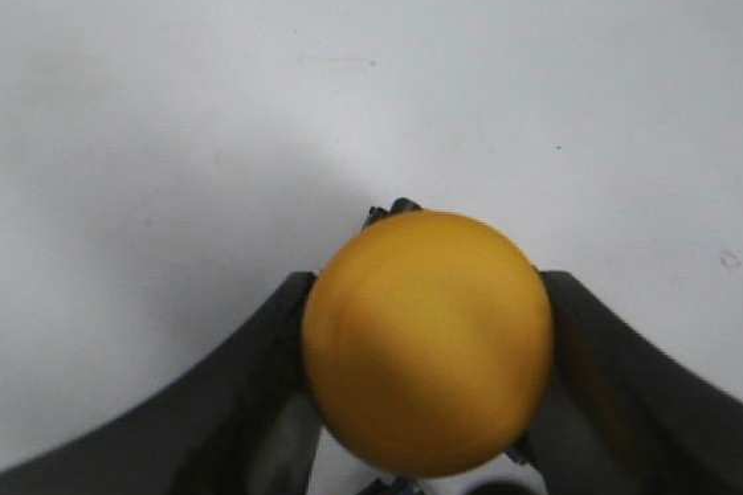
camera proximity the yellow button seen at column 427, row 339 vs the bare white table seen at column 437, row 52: the yellow button
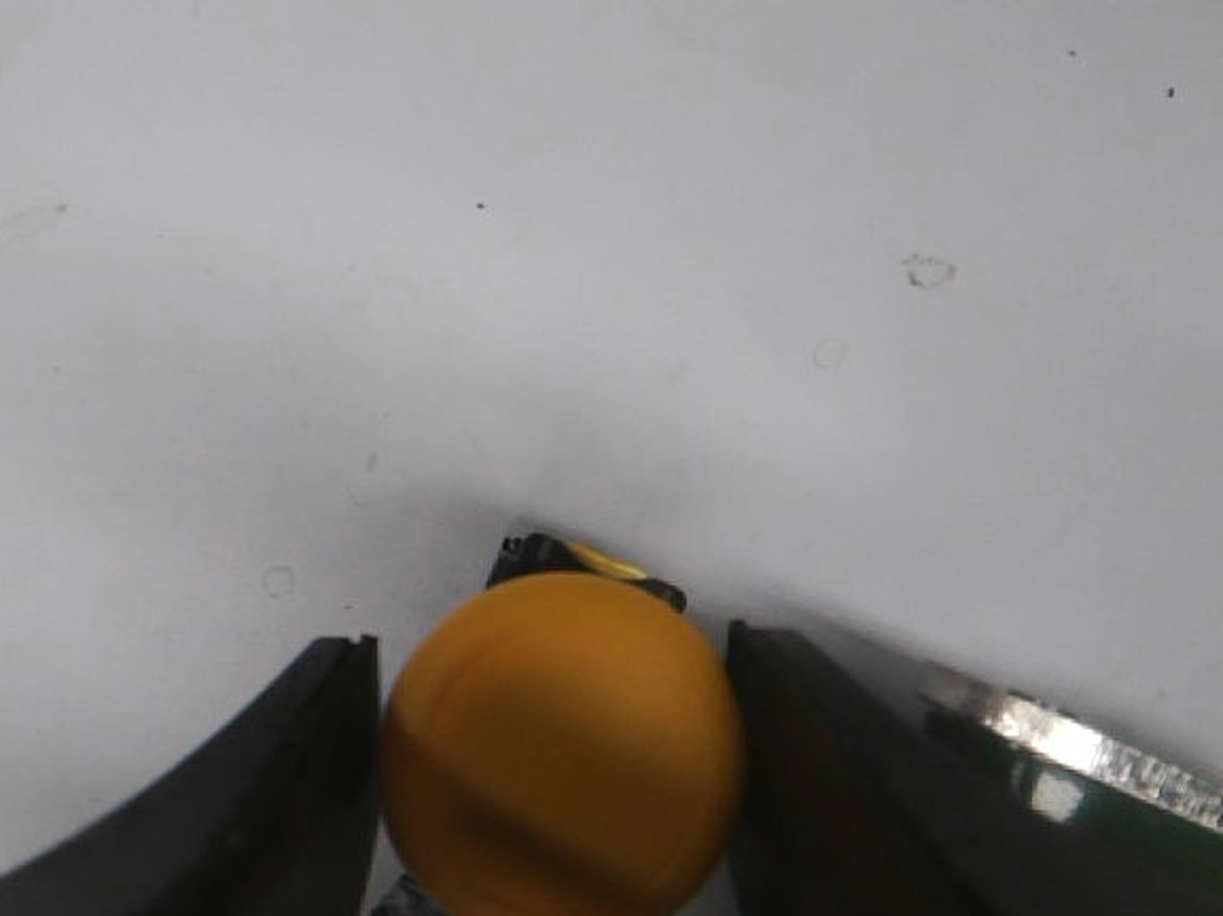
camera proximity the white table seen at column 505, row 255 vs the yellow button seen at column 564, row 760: the yellow button
